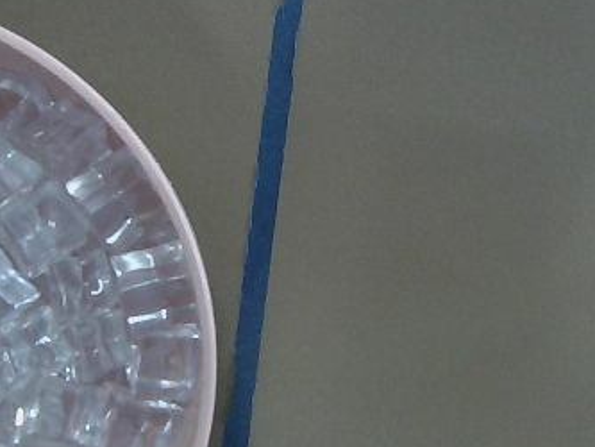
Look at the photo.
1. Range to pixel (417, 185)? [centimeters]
About 31.6 cm from the camera.
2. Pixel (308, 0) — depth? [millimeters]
That's 313 mm.
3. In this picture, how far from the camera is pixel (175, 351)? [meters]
The depth is 0.271 m.
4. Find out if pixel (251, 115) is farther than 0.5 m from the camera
no
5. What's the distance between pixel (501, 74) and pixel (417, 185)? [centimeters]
Roughly 5.4 cm in a straight line.
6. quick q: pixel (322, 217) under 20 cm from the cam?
no
